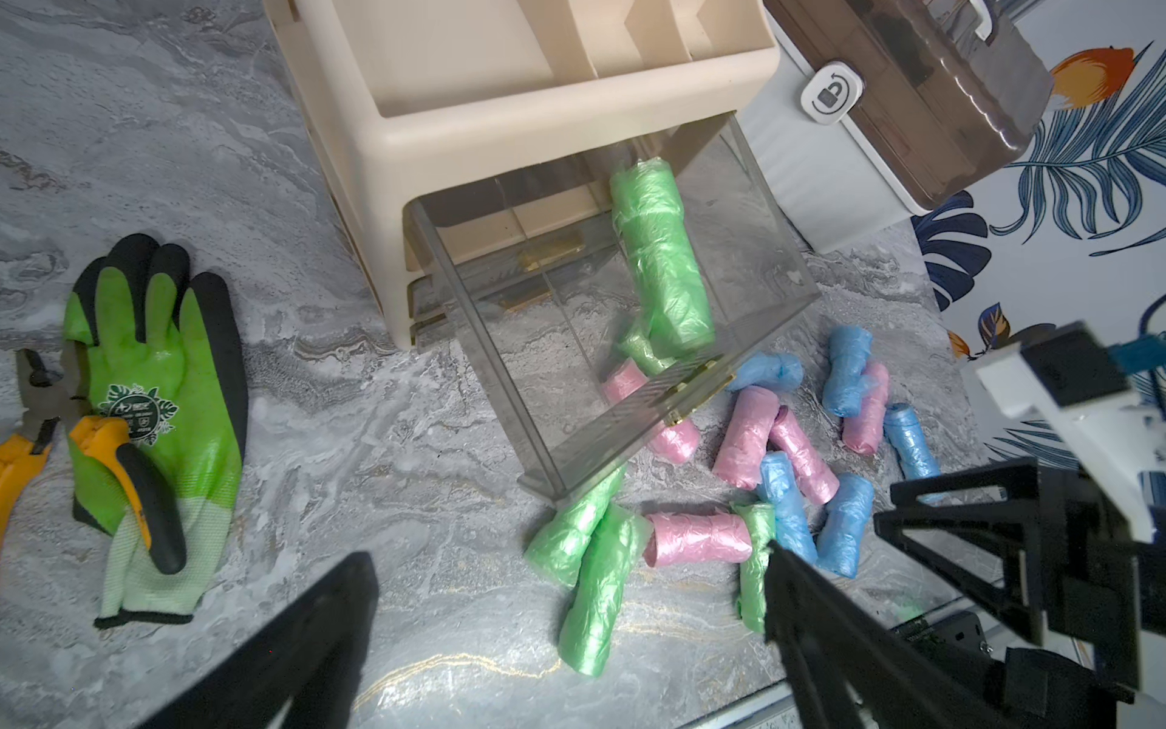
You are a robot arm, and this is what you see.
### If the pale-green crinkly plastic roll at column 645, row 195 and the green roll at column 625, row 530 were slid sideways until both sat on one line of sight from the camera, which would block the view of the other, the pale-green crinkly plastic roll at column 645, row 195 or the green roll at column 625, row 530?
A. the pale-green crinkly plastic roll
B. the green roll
A.

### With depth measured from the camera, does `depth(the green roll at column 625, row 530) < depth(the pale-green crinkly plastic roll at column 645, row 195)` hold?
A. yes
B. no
B.

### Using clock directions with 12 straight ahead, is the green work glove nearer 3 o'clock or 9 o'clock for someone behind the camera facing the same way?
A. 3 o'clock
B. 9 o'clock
B.

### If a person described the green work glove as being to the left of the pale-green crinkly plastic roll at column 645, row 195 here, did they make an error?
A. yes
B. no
B.

